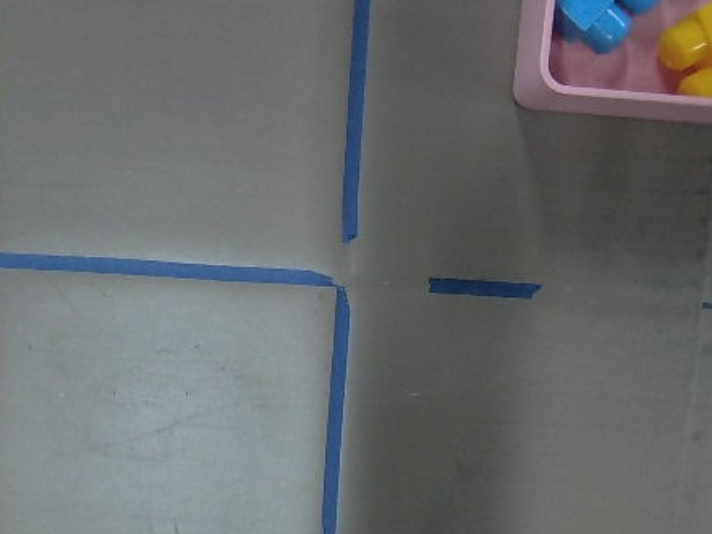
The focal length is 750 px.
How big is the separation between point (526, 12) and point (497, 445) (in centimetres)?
27.8

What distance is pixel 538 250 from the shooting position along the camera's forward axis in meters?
0.501

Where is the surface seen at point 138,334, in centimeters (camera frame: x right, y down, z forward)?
(-14.6, 4.5, 49.7)

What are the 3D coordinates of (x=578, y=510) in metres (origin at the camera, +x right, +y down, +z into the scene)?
(0.153, 0.168, 0.512)

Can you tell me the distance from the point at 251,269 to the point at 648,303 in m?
0.264

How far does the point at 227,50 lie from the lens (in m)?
0.488

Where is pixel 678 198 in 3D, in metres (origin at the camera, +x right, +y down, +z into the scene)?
(0.211, -0.045, 0.502)

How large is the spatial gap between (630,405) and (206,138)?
0.334 m

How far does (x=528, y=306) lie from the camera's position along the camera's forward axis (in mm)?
503

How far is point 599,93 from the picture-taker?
0.396 meters

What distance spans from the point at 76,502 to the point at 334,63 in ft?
1.124

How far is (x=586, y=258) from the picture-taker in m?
0.502

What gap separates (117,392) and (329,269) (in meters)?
0.166

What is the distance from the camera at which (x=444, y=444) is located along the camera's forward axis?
1.664 feet

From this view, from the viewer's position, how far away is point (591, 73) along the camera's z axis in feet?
1.614

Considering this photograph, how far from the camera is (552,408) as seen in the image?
50.8 cm

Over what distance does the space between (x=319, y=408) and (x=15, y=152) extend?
10.30 inches

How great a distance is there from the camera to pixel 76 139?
48.9 cm
